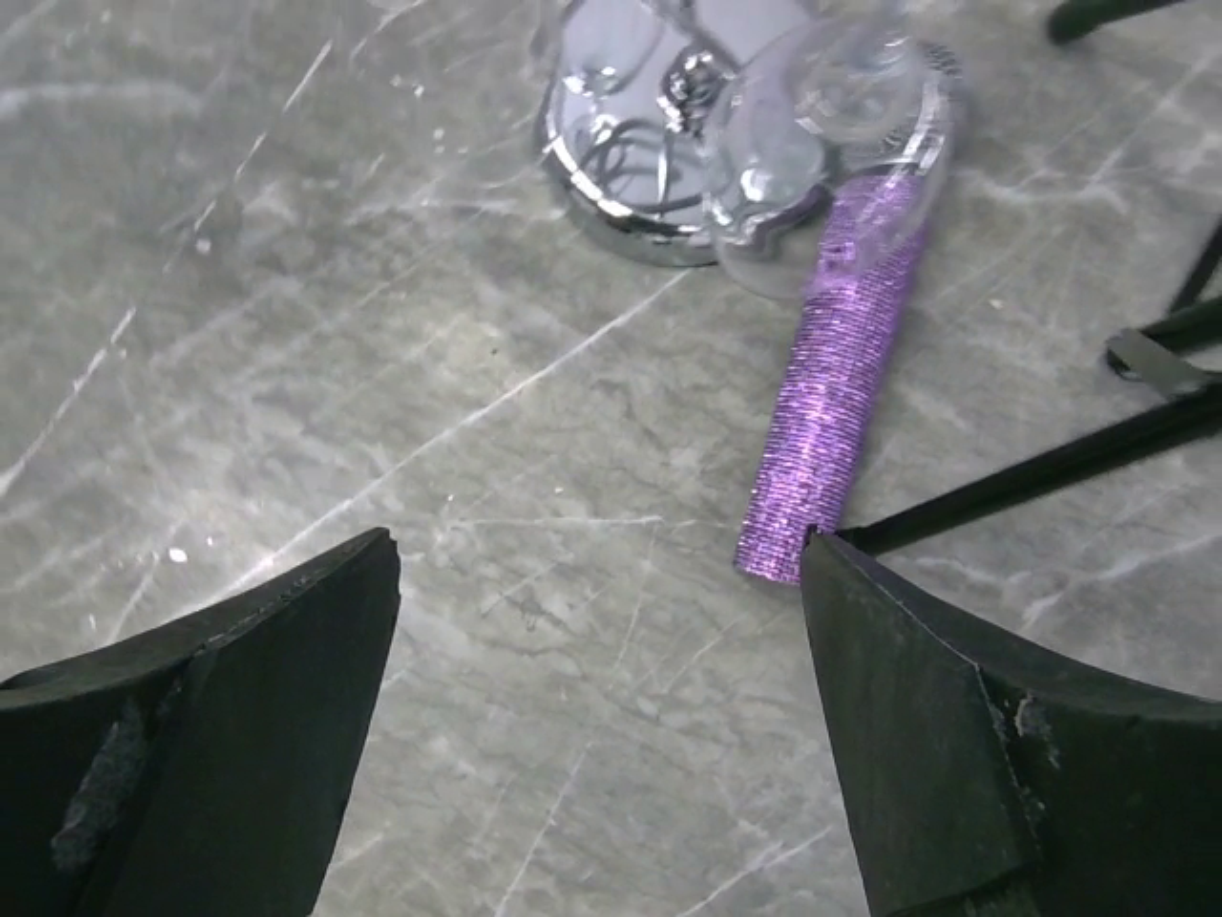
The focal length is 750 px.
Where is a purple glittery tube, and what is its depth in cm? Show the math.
Position in the image: (850, 319)
Edges: (789, 363), (877, 389)
Apparent span = sqrt((877 - 789)^2 + (389 - 363)^2) = 92 px
Physical span: about 3.7 cm
Distance from the camera = focal length * physical span / apparent span = 750 * 3.7 / 92 = 30.2 cm
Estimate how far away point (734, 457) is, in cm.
33.7
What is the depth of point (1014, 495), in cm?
24.0
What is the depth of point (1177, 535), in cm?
33.3
